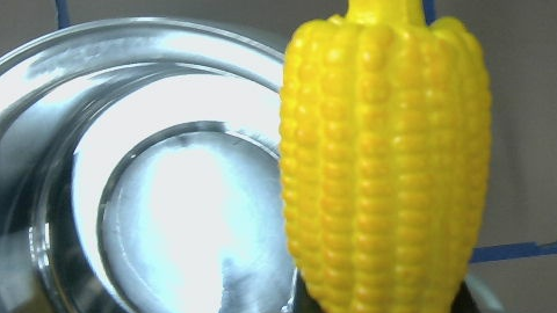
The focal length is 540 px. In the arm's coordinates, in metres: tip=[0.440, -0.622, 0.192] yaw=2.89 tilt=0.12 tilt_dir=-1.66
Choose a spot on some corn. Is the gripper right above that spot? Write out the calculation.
Corn: pixel (385, 95)
Spot straight below the gripper: (375, 288)
Gap right in the picture ≈ 0.001 m
Gap up in the picture ≈ 0.057 m
Picture right, in the arm's axes = (cos(yaw), sin(yaw)) = (cos(2.89), sin(2.89)) = (-0.969, 0.249)
Picture up, in the arm's axes = (-sin(yaw), cos(yaw)) = (-0.249, -0.969)
Move = gap right × picture right + gap up × picture up = 0.001 × (-0.969, 0.249) + 0.057 × (-0.249, -0.969) = (-0.015, -0.055) m
Goal = tip + move = (0.440, -0.622) + (-0.015, -0.055) = (0.425, -0.677) m
Distance to move = √((-0.015)² + (-0.055)²) = 0.057 m
Lined up (within 0.02 m)? 0.057 ≥ 0.02, so no
